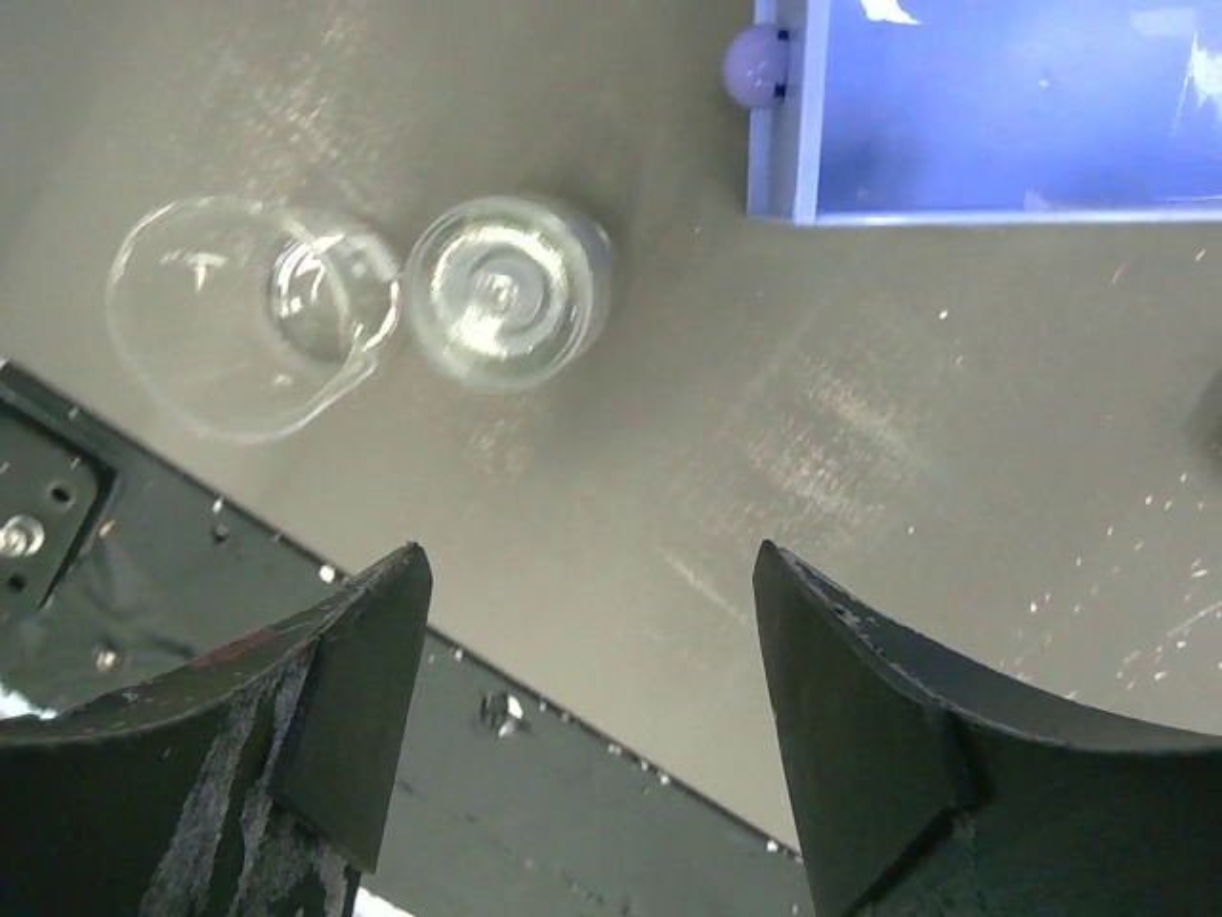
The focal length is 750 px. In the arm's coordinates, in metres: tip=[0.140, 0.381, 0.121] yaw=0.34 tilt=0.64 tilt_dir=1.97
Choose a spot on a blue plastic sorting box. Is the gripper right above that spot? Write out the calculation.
Blue plastic sorting box: at (898, 109)
Spot straight below the gripper: (611, 452)
Offset right in the picture ≈ 0.083 m
Offset up in the picture ≈ 0.105 m
Picture right, in the arm's axes = (cos(yaw), sin(yaw)) = (cos(0.34), sin(0.34)) = (0.943, 0.333)
Picture up, in the arm's axes = (-sin(yaw), cos(yaw)) = (-0.333, 0.943)
Move = offset right × picture right + offset up × picture up = 0.083 × (0.943, 0.333) + 0.105 × (-0.333, 0.943) = (0.043, 0.127) m
Target = tip + move = (0.140, 0.381) + (0.043, 0.127) = (0.183, 0.508) m
Length of the move = √(0.043² + 0.127²) = 0.134 m
Lined up (within 0.02 m)? 0.134 ≥ 0.02, so no
